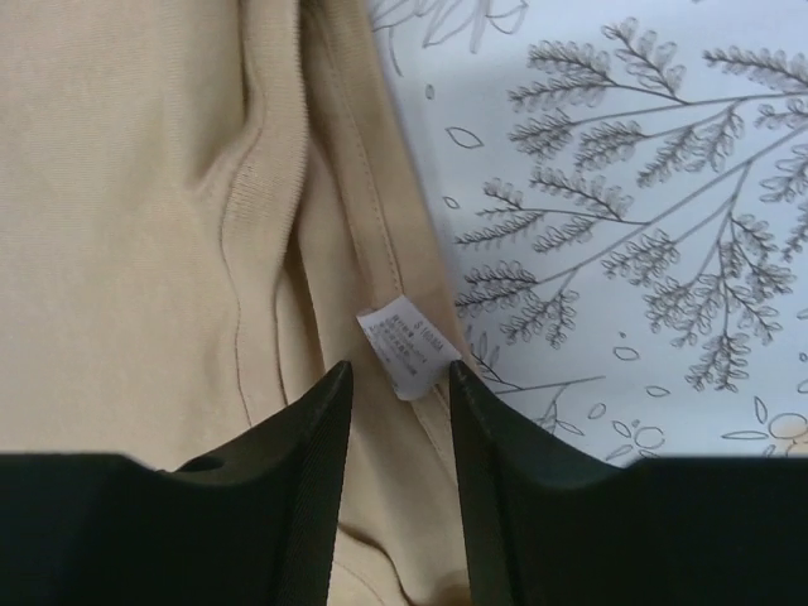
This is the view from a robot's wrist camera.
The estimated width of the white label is 0.8 in.
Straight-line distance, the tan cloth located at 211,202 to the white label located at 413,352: 2.7 in.
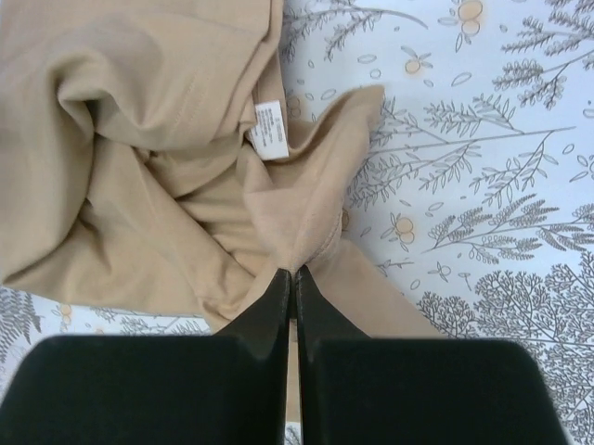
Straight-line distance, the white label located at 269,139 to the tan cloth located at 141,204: 4.1 in.
